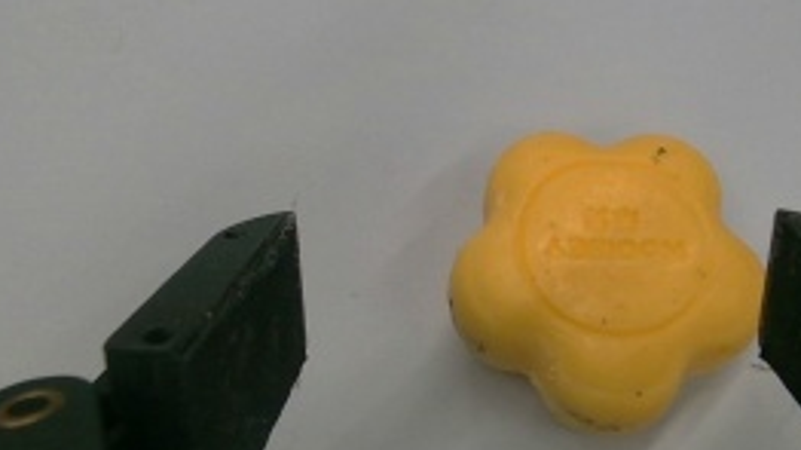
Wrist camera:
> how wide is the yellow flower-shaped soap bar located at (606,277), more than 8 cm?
No.
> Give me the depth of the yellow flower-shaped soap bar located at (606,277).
Maybe 13 cm.
